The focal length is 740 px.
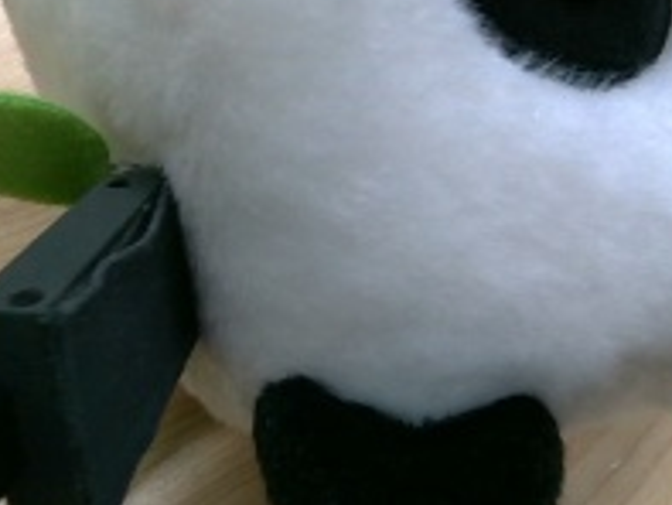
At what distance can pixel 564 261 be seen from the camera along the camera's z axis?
8.6 cm

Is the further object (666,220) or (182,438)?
(182,438)

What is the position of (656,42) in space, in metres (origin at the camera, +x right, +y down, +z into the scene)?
(0.037, -0.024, 0.082)

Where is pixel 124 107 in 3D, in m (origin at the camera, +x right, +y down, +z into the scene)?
(-0.025, -0.017, 0.089)

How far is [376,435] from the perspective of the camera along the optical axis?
8.2 centimetres

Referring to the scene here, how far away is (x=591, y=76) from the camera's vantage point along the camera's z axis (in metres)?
0.08

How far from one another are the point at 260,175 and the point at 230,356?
0.080ft

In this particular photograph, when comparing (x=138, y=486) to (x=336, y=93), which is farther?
(x=138, y=486)

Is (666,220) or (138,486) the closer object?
(666,220)

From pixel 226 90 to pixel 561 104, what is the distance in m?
0.04

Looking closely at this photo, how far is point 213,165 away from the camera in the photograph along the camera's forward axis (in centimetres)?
8.2

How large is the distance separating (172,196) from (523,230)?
41 millimetres

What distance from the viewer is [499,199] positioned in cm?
8.3

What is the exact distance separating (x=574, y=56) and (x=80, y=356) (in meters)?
0.06

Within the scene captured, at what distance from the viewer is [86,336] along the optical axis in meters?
0.07

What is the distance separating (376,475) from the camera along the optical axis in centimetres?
8.4

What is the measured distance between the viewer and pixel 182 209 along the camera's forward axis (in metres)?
0.09

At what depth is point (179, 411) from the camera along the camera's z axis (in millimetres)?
136

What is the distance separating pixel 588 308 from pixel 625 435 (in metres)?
0.08

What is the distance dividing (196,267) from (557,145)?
44 mm

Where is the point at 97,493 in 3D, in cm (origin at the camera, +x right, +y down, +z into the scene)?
(-2.2, 2.2, 7.4)
